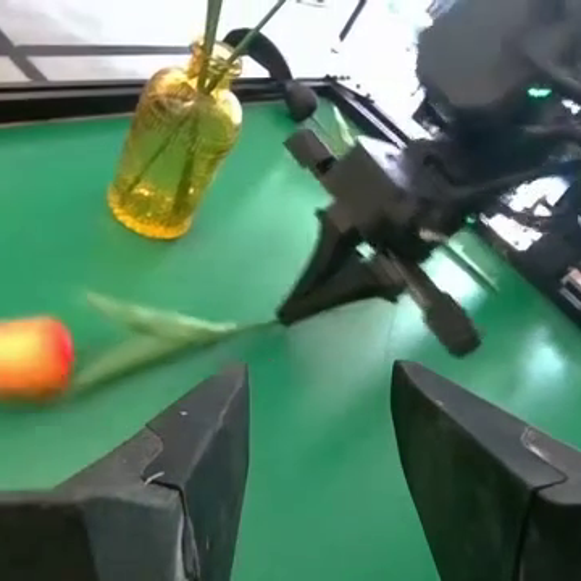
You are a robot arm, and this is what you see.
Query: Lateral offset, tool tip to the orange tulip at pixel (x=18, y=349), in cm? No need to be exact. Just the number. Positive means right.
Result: -13
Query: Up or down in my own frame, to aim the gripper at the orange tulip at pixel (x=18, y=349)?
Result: down
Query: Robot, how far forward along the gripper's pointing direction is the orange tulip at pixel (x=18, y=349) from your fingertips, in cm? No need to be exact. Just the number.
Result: 12
